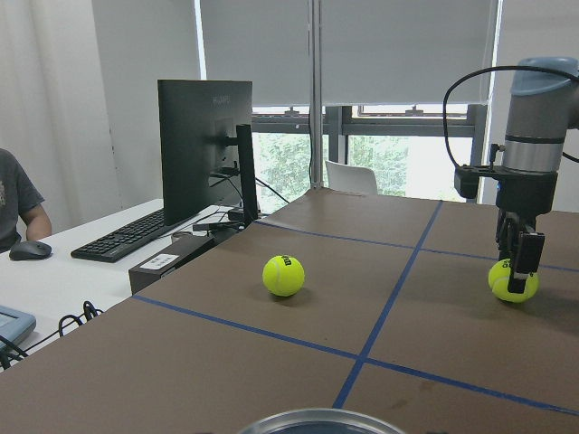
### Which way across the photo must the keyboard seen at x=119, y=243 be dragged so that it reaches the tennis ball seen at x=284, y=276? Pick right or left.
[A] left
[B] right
[B]

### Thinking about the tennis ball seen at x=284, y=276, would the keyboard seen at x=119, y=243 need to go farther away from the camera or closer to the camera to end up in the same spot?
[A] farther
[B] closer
[B]

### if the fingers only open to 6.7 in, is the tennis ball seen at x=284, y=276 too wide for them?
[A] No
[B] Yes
[A]

